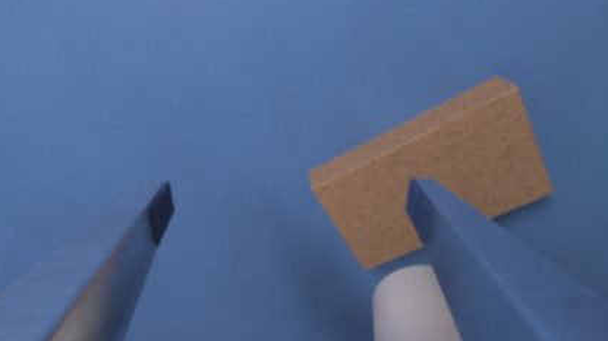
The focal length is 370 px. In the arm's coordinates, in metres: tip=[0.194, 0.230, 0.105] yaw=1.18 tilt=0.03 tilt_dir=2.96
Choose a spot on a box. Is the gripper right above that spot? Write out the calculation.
Box: pixel (444, 148)
Where the gripper would land: (288, 116)
Gap right in the image ≈ 0.079 m
Gap up in the image ≈ -0.011 m
Image right, in the arm's axes = (cos(yaw), sin(yaw)) = (cos(1.18), sin(1.18)) = (0.381, 0.925)
Image up, in the arm's axes = (-sin(yaw), cos(yaw)) = (-0.925, 0.381)
Move = gap right · image right + gap up · image up = 0.079 · (0.381, 0.925) + (-0.011) · (-0.925, 0.381) = (0.040, 0.069) m
Target = tip + move = (0.194, 0.230) + (0.040, 0.069) = (0.234, 0.299) m
Distance to move = √(0.040² + 0.069²) = 0.080 m
Lined up (within 0.02 m)? 0.080 ≥ 0.02, so no
